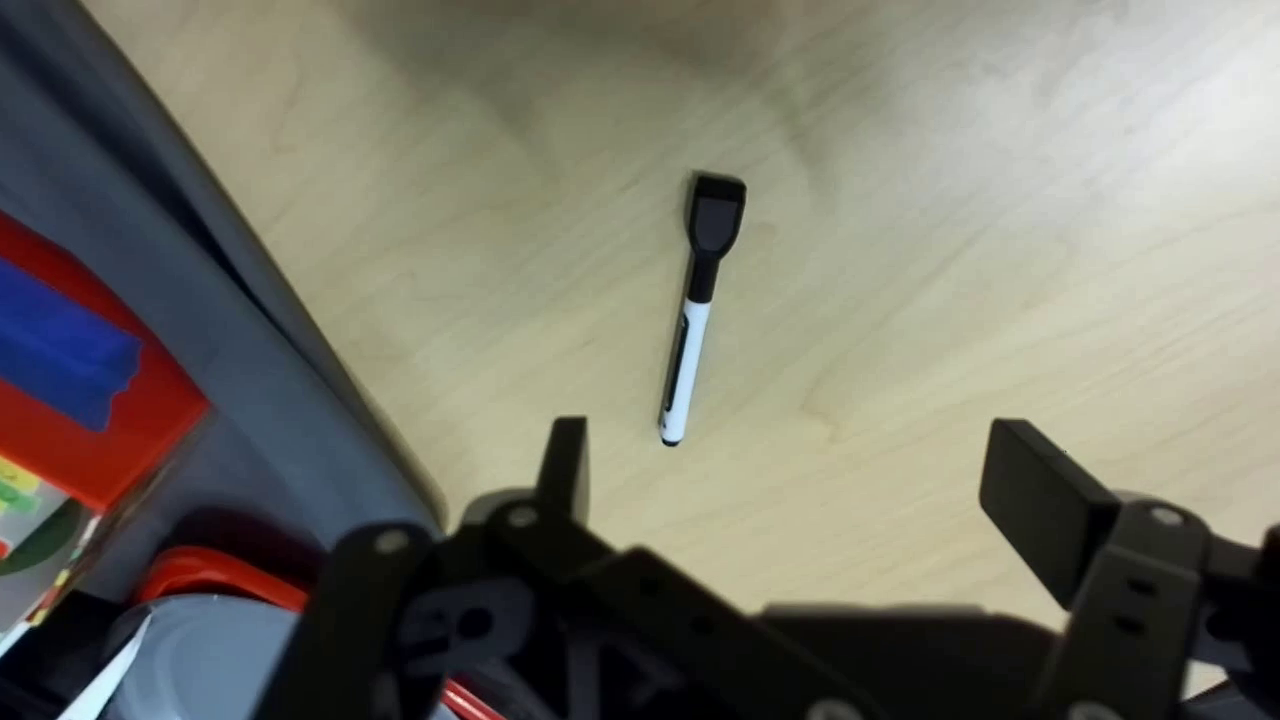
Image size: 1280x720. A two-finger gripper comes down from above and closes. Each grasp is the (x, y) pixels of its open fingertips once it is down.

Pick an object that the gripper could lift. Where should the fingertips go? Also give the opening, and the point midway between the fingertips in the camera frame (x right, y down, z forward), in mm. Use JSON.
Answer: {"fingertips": [[653, 317], [731, 333]], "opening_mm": 32, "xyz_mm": [19, -14, 293]}

